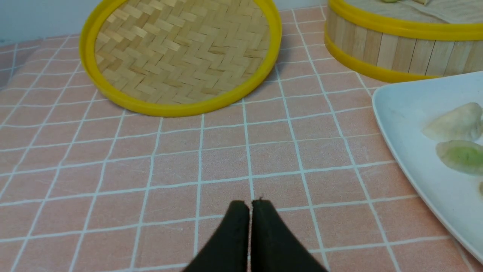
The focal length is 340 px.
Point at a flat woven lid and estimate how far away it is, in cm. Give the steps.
Position in the image: (181, 53)
Edges: (80, 58), (277, 58)
Span in pixels = 277 − 80 = 197 px
Actual span ≈ 24.5 cm
Depth = focal length × actual span ÷ span in pixels = 340 × 24.5 ÷ 197 = 42.3 cm
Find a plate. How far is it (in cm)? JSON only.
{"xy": [407, 124], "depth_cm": 33.5}
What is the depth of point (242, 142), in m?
0.349
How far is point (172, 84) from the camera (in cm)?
42.5
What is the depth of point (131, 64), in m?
0.444
